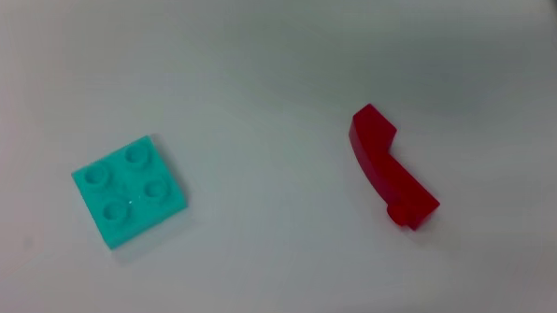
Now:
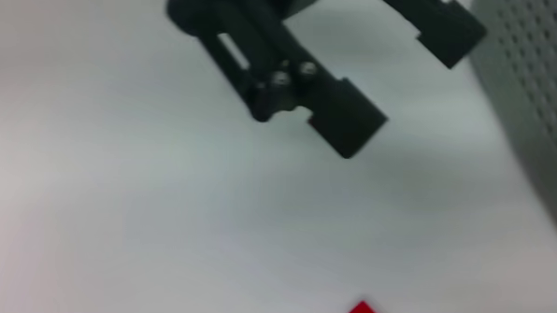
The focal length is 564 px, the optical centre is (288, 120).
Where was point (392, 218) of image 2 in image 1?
[397, 28]
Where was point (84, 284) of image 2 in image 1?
[79, 89]
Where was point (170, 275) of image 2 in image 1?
[167, 81]
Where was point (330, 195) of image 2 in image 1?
[333, 7]
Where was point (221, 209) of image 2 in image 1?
[217, 20]
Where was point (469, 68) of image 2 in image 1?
out of view
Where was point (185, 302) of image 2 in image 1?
[184, 106]
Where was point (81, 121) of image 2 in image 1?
out of view
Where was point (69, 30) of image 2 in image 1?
out of view
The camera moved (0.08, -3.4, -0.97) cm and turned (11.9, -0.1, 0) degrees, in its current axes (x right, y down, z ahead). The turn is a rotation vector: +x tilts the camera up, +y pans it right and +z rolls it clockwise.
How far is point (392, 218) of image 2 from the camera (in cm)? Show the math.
Same point in image 1: (397, 28)
Lens distortion: small
Corrected for the turn = (397, 28) rotated by (-11.9, 0.1, 0) degrees = (397, 146)
Disparity in y = 146 − 218 = -72 px
Pixels from centre = 146 − 120 = 26 px
Depth = (focal length × move down − pixels from centre × move ahead) / disparity = (564 × (-3.4) − 26 × (-0.97)) / (-72) = (-1917.6 − (-25.22)) / (-72) = -1892.38 / (-72) = 26.3 cm
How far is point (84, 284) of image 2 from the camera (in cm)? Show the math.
Same point in image 1: (79, 89)
Lens distortion: small
Corrected for the turn = (79, 89) rotated by (-11.9, 0.1, 0) degrees = (78, 207)
Disparity in y = 207 − 284 = -77 px
Pixels from centre = 207 − 120 = 87 px
Depth = (focal length × move down − pixels from centre × move ahead) / disparity = (564 × (-3.4) − 87 × (-0.97)) / (-77) = (-1917.6 − (-84.39)) / (-77) = -1833.21 / (-77) = 23.8 cm
